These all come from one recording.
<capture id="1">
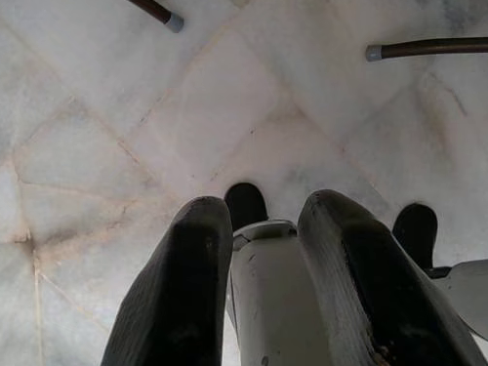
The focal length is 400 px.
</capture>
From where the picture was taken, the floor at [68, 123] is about 65.9 cm away.
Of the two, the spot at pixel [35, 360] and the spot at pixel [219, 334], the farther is the spot at pixel [35, 360].
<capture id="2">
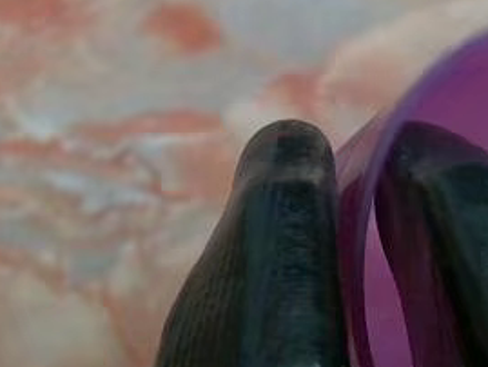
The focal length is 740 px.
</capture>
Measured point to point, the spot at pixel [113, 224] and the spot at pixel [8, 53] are 7.6 cm apart.
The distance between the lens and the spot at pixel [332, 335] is 6.3 cm.
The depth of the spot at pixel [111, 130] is 22.2 cm.
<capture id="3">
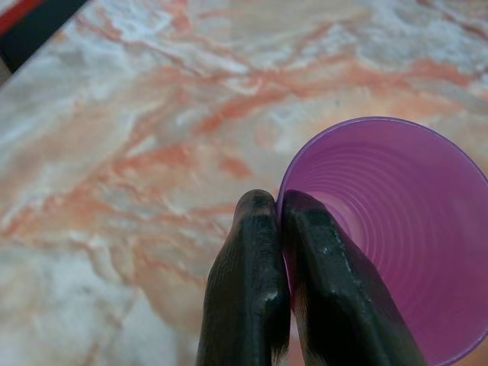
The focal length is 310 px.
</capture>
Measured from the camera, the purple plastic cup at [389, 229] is 14.5 cm away.
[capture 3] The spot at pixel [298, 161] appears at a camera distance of 11.2 cm.
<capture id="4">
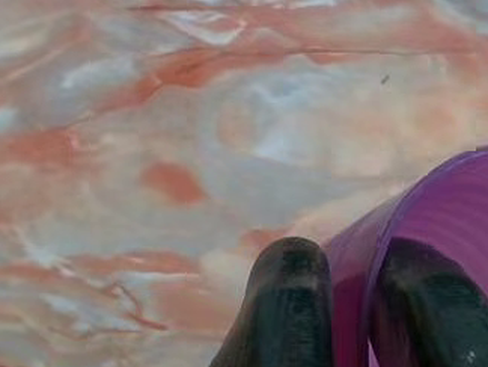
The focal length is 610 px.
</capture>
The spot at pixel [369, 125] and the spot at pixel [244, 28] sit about 9.3 cm from each other.
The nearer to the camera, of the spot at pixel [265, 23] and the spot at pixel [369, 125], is the spot at pixel [369, 125].
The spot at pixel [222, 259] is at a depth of 22.6 cm.
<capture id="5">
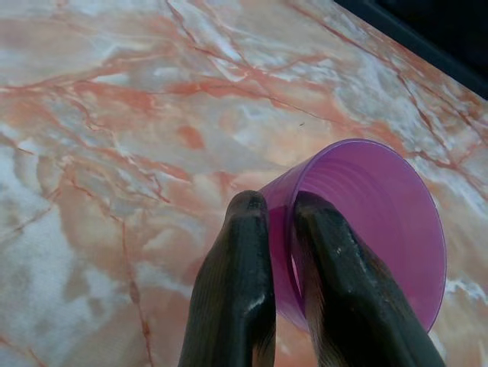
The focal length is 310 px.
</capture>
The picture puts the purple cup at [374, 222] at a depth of 14.9 cm.
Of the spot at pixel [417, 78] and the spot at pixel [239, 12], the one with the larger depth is the spot at pixel [417, 78].
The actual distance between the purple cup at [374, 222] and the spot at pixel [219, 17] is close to 34.6 cm.
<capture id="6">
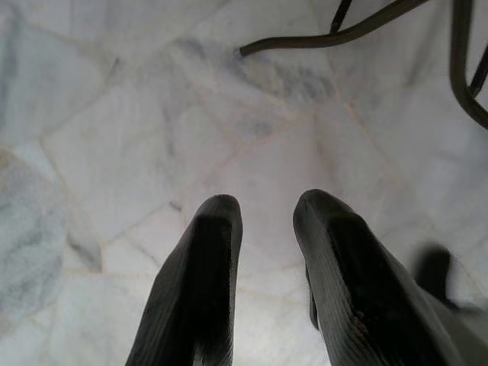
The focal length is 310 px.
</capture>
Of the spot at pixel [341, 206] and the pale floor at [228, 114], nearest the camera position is the spot at pixel [341, 206].
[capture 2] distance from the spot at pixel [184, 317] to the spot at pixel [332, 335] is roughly 1.4 cm
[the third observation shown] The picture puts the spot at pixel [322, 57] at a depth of 36.2 cm.
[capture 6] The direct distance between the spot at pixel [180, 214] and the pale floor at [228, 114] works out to 24.9 cm.
